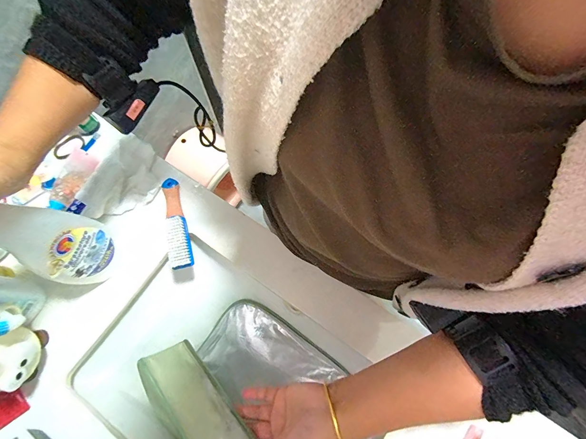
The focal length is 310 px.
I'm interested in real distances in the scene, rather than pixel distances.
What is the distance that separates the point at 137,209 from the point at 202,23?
1.358 feet

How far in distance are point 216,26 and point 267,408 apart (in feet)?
1.304

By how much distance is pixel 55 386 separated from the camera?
0.467 meters

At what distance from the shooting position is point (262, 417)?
0.370 meters

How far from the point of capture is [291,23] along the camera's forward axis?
0.158 metres

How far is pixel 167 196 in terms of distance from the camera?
0.542m

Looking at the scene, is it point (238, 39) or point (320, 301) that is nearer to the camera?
point (238, 39)

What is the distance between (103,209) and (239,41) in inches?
18.74

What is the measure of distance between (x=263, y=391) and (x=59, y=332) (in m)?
0.352

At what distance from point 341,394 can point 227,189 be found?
1.102 metres

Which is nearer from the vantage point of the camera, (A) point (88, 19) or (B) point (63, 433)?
(A) point (88, 19)

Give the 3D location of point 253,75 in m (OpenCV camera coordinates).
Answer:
(-0.024, -0.086, 0.183)

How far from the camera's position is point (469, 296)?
0.711 ft

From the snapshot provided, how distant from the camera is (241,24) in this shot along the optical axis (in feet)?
0.523

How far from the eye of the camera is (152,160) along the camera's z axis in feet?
1.862

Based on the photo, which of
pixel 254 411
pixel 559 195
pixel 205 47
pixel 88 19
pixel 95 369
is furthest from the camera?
pixel 95 369

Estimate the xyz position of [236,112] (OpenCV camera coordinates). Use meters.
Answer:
(-0.038, -0.072, 0.205)

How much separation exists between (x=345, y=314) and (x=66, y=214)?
0.414 metres

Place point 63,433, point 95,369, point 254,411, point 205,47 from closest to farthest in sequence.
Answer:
1. point 205,47
2. point 254,411
3. point 63,433
4. point 95,369

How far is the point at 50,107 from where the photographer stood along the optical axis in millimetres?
300

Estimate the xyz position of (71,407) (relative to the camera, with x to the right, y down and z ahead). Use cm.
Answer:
(-33.6, 28.5, 46.5)

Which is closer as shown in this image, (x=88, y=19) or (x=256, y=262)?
(x=88, y=19)

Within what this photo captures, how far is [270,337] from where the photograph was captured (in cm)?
55.1
